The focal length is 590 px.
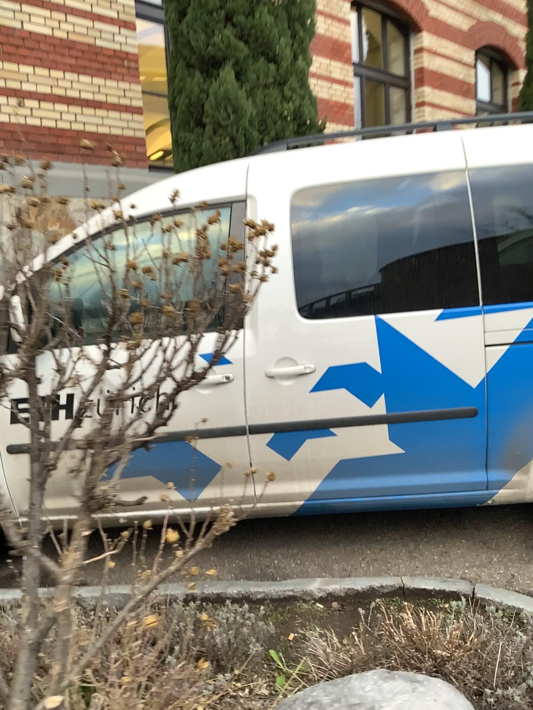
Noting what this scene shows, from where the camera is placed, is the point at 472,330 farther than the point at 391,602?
Yes

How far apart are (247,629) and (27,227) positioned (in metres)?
1.44

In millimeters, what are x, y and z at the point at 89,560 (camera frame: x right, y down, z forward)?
(-328, 397, 1098)

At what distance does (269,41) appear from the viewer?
4.39 meters

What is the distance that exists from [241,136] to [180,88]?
2.09 feet

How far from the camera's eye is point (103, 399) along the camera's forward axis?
1.34m

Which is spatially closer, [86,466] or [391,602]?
[86,466]

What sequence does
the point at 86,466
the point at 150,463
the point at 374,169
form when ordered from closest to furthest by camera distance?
the point at 86,466 → the point at 150,463 → the point at 374,169

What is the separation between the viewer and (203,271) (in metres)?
1.14

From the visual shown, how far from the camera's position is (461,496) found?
2410mm

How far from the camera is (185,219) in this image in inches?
46.8

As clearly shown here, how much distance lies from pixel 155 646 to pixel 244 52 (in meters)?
4.09

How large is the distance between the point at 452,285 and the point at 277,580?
4.36ft

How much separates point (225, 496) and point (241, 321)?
1.32ft

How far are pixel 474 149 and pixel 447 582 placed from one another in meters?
1.69

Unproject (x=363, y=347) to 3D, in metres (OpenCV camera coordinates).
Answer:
(0.38, 0.00, 2.31)

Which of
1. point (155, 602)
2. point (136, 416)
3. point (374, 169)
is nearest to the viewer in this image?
point (136, 416)

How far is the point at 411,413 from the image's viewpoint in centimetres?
233

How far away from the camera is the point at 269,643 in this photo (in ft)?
5.93

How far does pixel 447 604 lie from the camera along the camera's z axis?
207cm

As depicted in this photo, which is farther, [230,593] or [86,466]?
[230,593]

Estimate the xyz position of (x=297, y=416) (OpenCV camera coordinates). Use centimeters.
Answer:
(13, 27, 235)

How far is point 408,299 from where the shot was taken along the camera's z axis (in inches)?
90.5
